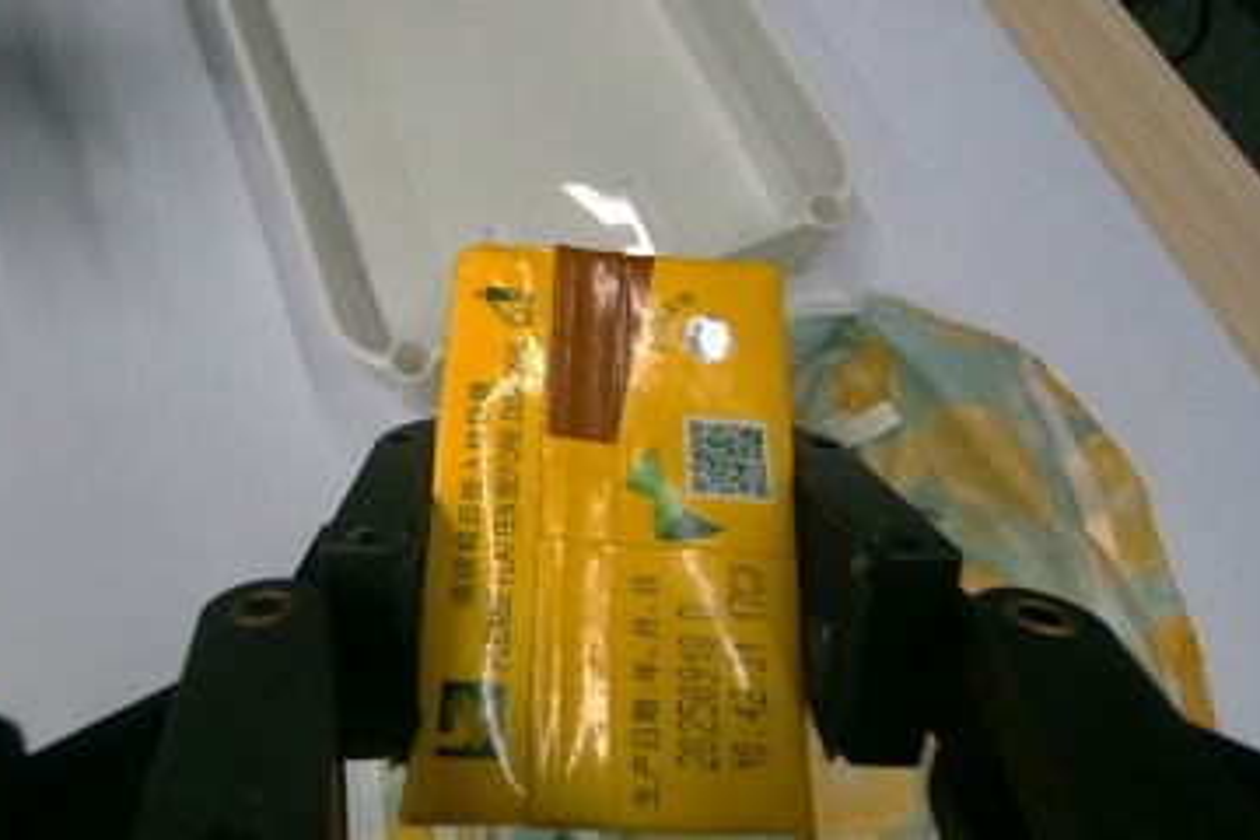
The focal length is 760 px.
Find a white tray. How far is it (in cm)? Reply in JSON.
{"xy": [603, 124], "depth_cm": 33.2}
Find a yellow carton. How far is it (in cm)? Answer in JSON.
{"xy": [614, 656], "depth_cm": 7.8}
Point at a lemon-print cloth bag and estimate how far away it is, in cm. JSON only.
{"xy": [953, 411], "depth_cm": 23.9}
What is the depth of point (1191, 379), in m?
0.307
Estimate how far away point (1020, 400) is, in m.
0.242
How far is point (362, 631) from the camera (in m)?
0.071
